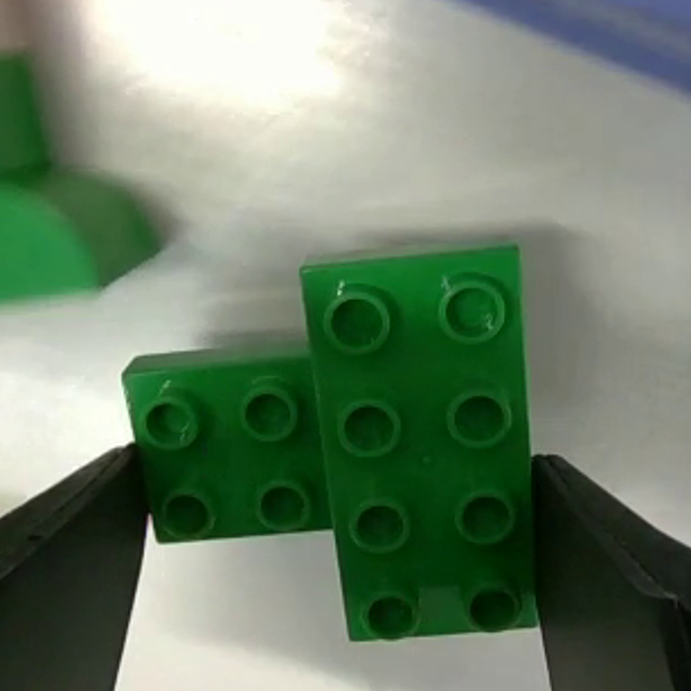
Width of the green brick located at <419, 361> greater than 1 cm?
Answer:
Yes.
The green brick located at <419, 361> — real length?
Answer:
About 6.0 cm, I think.
distance from camera to the green brick located at <419, 361>?
Answer:
Depth: 12.8 cm.
